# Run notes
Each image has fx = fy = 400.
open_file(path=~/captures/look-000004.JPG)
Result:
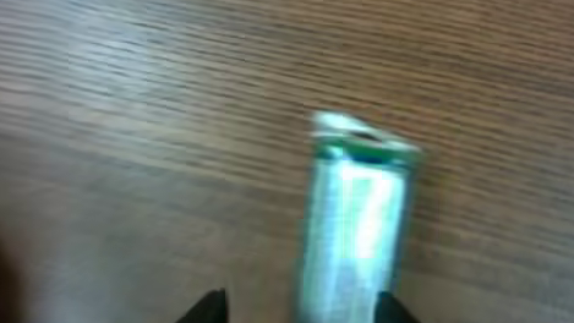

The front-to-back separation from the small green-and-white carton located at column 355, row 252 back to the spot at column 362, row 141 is 2.6 centimetres.
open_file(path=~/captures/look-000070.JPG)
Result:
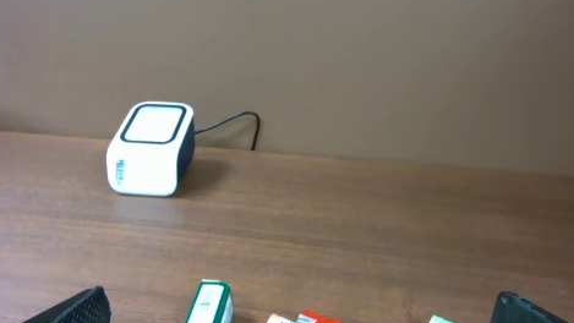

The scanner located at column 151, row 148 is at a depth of 49.1 centimetres.
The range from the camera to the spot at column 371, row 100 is 59.2 centimetres.
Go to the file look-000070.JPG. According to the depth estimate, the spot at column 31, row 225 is 44.5 centimetres from the camera.
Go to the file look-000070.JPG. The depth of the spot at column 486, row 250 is 42.3 centimetres.
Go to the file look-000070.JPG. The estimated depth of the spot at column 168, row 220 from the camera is 45.8 centimetres.
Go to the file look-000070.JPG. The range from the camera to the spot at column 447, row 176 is 57.5 centimetres.
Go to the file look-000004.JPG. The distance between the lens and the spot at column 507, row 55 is 12.9 centimetres.
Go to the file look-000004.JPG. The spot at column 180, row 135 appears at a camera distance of 14.2 centimetres.
